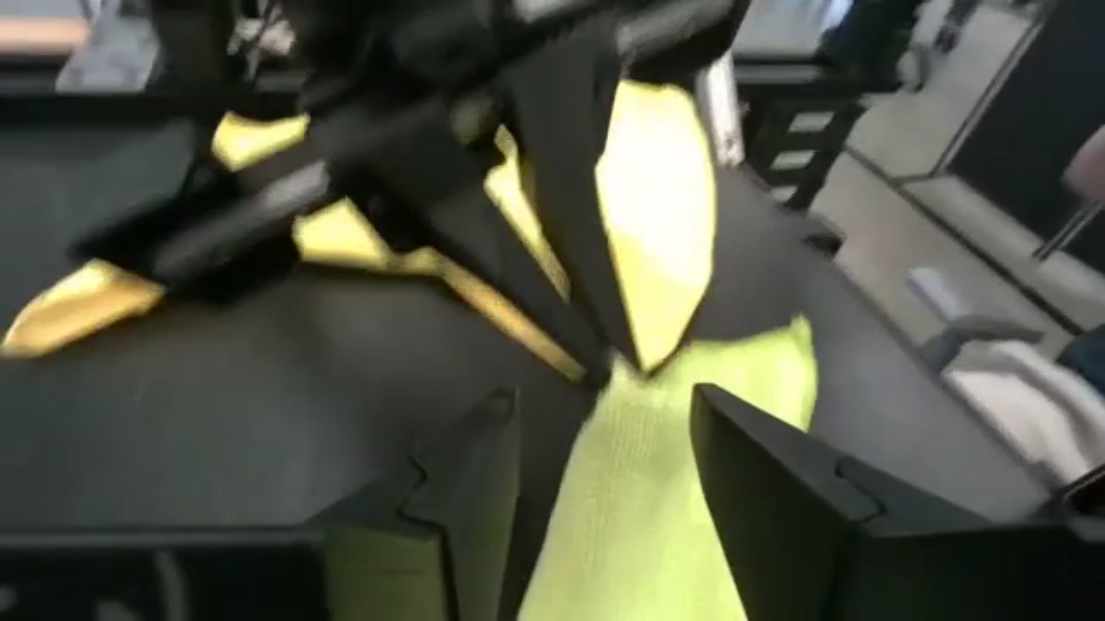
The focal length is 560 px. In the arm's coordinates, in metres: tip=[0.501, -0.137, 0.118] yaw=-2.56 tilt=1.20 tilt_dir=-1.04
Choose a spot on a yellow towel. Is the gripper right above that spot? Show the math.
Yellow towel: pixel (653, 171)
Going straight down, the gripper lands: below the picture
Error right in the picture ≈ 0.061 m
Error up in the picture ≈ 0.258 m
Picture right, in the arm's axes = (cos(yaw), sin(yaw)) = (cos(-2.56), sin(-2.56)) = (-0.836, -0.549)
Picture up, in the arm's axes = (-sin(yaw), cos(yaw)) = (0.549, -0.836)
Move = error right × picture right + error up × picture up = 0.061 × (-0.836, -0.549) + 0.258 × (0.549, -0.836) = (0.091, -0.249) m
New position = tip + move = (0.501, -0.137) + (0.091, -0.249) = (0.592, -0.386) m
Distance to move = √(0.091² + (-0.249)²) = 0.265 m
Lined up (within 0.02 m)? 0.265 ≥ 0.02, so no
